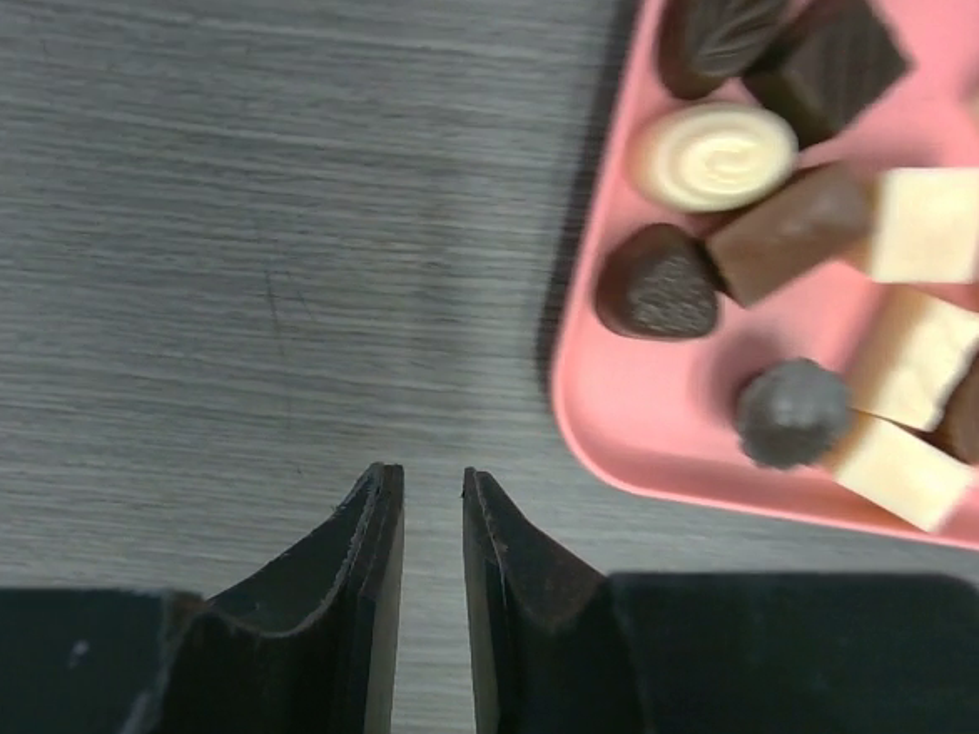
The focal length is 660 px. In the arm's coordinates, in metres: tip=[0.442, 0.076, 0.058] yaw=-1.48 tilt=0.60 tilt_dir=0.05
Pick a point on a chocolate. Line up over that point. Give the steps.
Chocolate: pixel (662, 281)
Going straight down, the gripper lands at: (428, 426)
Offset right in the picture ≈ 0.057 m
Offset up in the picture ≈ 0.043 m
Picture right, in the arm's axes = (cos(yaw), sin(yaw)) = (cos(-1.48), sin(-1.48)) = (0.091, -0.996)
Picture up, in the arm's axes = (-sin(yaw), cos(yaw)) = (0.996, 0.091)
Move = offset right × picture right + offset up × picture up = 0.057 × (0.091, -0.996) + 0.043 × (0.996, 0.091) = (0.048, -0.053) m
New position = tip + move = (0.442, 0.076) + (0.048, -0.053) = (0.490, 0.023) m
Length of the move = √(0.048² + (-0.053)²) = 0.072 m
Lined up to begin with (within 0.02 m)? 0.072 ≥ 0.02, so no
